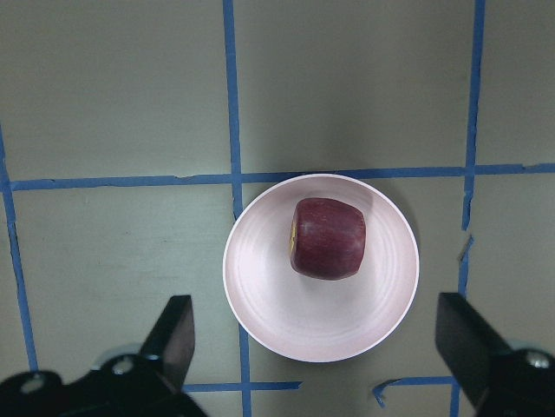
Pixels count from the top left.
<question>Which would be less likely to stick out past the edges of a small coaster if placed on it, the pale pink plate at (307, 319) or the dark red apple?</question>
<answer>the dark red apple</answer>
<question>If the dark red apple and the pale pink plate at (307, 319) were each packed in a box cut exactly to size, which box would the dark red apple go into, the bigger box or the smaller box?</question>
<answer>the smaller box</answer>
